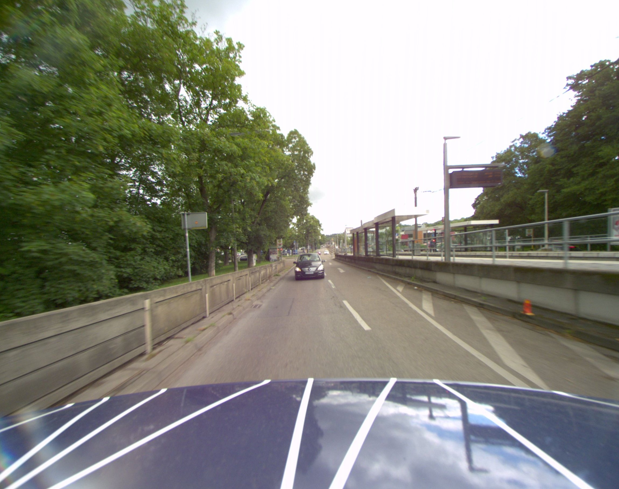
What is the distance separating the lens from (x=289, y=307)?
7652 mm

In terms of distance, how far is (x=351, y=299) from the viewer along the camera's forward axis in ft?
27.6

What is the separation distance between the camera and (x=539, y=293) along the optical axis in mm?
4758

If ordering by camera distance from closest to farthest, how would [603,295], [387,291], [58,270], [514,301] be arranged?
1. [603,295]
2. [58,270]
3. [514,301]
4. [387,291]

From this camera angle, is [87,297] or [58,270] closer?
[58,270]

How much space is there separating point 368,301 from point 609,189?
23.2 m

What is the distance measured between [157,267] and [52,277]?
480cm

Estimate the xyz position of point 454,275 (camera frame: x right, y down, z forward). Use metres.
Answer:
(4.56, 1.00, 7.61)

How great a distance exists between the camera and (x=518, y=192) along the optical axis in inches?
1175

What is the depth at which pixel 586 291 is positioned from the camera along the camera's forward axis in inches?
154

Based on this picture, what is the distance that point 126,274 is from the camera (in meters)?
8.44

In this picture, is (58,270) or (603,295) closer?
(603,295)

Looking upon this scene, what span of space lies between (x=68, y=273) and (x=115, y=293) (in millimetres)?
3936

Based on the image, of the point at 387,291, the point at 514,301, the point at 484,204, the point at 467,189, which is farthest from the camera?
the point at 484,204

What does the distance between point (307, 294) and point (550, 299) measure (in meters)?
7.17

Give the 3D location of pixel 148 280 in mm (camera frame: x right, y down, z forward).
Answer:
(-5863, 1329, 8929)

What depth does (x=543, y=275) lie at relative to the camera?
16.5 feet

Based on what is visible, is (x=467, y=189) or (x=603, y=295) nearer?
(x=603, y=295)

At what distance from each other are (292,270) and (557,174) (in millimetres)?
27449

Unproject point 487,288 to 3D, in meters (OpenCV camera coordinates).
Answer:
(4.66, 1.15, 6.30)

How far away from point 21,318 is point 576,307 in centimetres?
1037

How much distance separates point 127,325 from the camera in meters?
3.32

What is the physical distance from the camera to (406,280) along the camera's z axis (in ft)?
37.4
